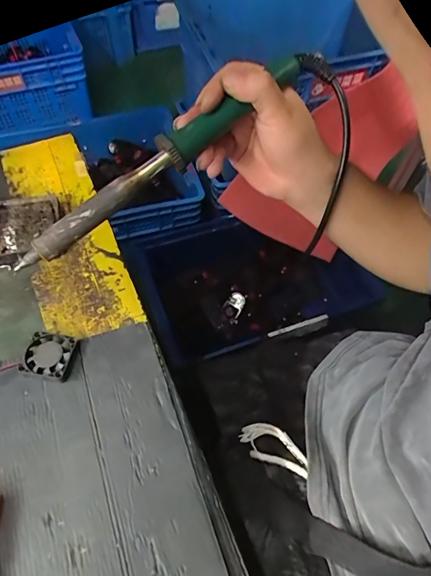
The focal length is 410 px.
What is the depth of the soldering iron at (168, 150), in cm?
30.9
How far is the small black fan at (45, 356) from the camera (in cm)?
35.8
